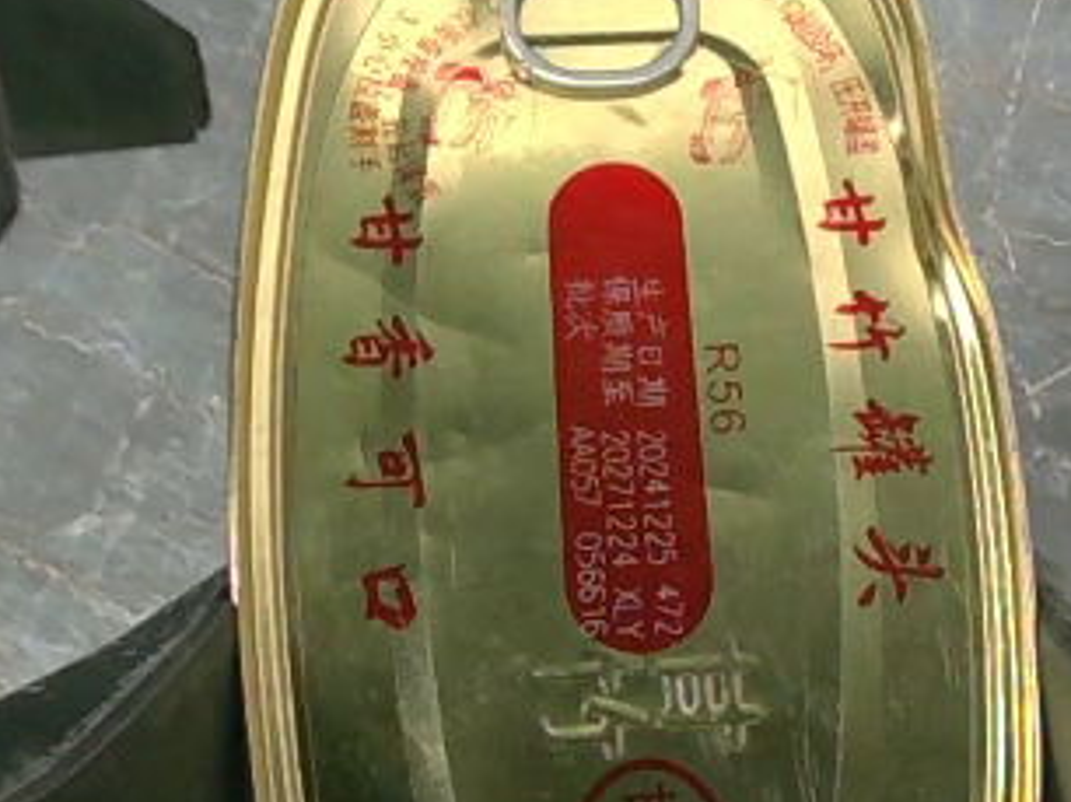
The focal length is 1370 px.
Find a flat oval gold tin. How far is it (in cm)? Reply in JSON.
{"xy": [628, 530], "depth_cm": 12.6}
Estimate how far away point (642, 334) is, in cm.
13.2
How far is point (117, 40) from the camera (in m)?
0.170
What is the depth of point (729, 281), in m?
0.134
